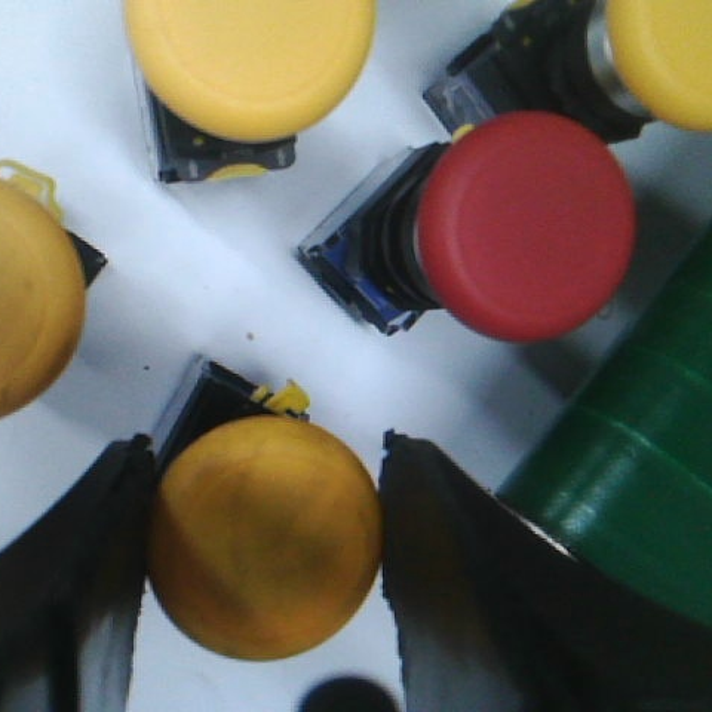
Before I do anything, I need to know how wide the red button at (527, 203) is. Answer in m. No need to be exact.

approx. 0.04 meters

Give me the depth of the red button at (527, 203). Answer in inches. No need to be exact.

approx. 5 inches

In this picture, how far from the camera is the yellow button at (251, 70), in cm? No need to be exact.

approx. 11 centimeters

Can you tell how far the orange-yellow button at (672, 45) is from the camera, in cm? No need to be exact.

approx. 12 centimeters

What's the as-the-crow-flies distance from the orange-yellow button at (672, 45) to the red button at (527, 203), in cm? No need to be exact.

approx. 4 centimeters

